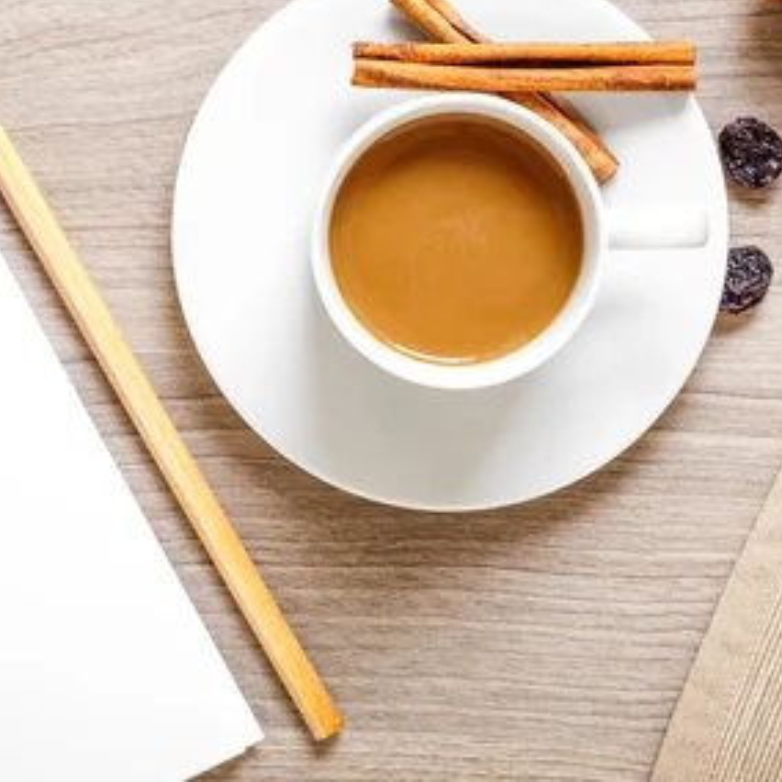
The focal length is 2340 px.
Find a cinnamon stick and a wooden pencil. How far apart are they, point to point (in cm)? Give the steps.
Cinnamon stick: pixel (524, 78), depth: about 54.2 cm
Wooden pencil: pixel (152, 417), depth: about 56.5 cm
Offset in the image plane: about 12.0 cm
Depth offset = 56.5 - 54.2 = 2.3 cm
Distance = sqrt(offset in the image plane^2 + depth offset^2) = sqrt(12.0^2 + 2.3^2) = 12.2 cm
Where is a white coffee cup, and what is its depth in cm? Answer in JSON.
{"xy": [590, 271], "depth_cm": 53.2}
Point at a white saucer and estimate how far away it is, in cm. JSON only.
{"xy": [276, 282], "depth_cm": 55.0}
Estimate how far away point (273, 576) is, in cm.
57.4
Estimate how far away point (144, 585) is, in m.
0.57
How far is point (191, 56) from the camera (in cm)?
57.0
